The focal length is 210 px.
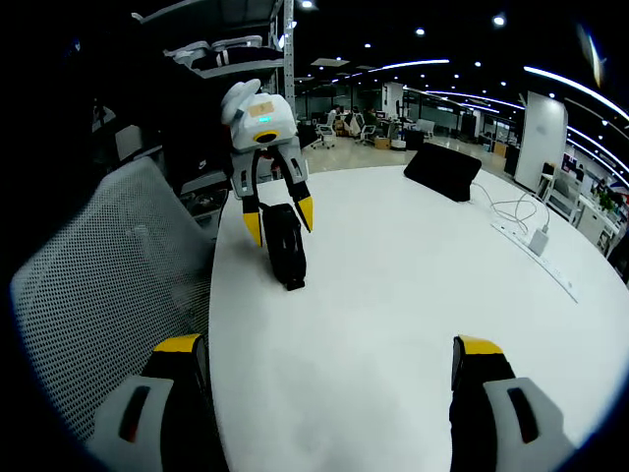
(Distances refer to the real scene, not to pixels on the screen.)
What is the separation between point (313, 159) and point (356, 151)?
1.063m

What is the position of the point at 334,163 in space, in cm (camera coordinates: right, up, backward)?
(19.1, 127.2, -323.6)

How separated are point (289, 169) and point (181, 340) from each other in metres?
0.230

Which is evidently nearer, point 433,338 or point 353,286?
point 433,338

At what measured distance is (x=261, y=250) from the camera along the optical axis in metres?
0.334

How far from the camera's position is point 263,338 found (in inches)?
8.05

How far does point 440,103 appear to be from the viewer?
14.442 feet

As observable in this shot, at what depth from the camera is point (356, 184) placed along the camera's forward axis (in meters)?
0.556

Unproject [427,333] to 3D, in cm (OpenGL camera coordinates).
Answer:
(11.7, -10.3, -19.7)

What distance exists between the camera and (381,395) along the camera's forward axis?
148mm

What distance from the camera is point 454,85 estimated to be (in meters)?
3.915

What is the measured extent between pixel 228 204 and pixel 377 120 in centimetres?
505.5

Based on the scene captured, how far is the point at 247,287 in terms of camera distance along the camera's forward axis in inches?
10.52

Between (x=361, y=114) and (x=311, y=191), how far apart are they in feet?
17.040

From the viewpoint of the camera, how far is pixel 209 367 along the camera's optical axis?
0.557ft

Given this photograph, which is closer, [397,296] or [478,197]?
[397,296]

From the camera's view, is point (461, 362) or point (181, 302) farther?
point (181, 302)

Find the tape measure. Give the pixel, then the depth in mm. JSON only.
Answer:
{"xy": [284, 247], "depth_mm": 247}
